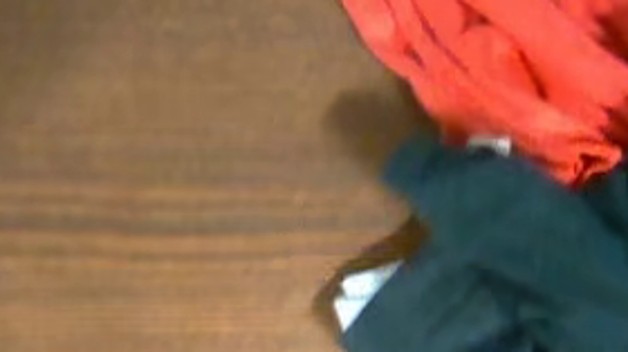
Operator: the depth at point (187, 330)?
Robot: Point (187, 330) sits about 27.6 cm away.
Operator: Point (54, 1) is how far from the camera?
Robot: Its depth is about 29.2 cm.
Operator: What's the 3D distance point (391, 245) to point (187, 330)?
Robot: Estimated: 8.6 cm.
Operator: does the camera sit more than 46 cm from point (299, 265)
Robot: no
